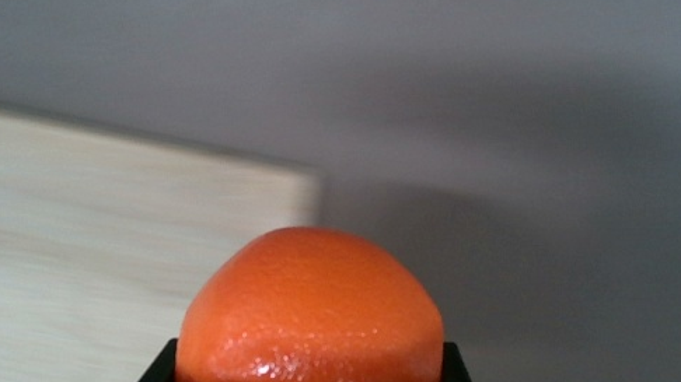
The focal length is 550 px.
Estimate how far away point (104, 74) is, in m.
0.243
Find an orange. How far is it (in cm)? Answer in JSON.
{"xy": [308, 346], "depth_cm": 12.1}
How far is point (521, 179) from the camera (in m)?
0.244
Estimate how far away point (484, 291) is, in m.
0.260
